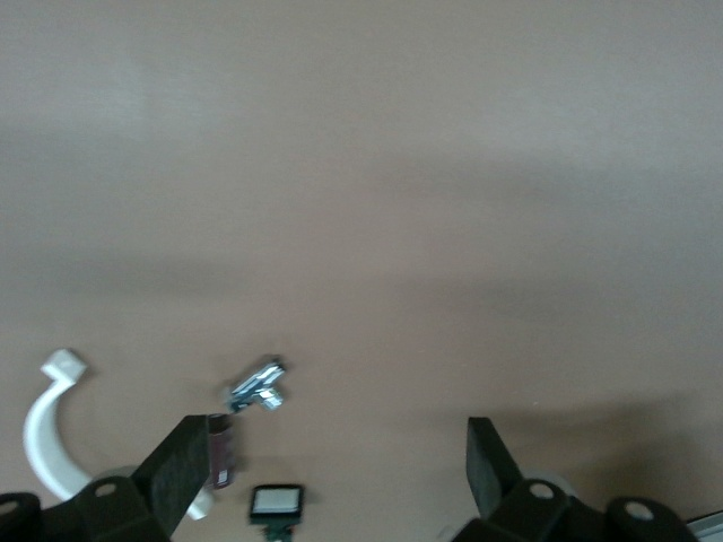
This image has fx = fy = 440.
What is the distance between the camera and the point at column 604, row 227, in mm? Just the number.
371
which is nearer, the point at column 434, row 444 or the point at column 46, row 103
point at column 46, row 103
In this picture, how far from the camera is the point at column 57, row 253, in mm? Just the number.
352
